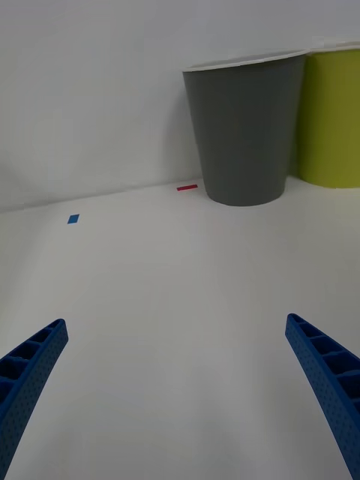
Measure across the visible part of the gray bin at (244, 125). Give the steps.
True size ≈ 16.6 cm
Opposite edges: (196, 140), (294, 123)
Size in pixels = sqrt((294 - 196)^2 + (140 - 123)^2) = 99 px
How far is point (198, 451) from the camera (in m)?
0.216
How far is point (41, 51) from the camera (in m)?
0.516
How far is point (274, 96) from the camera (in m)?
0.429
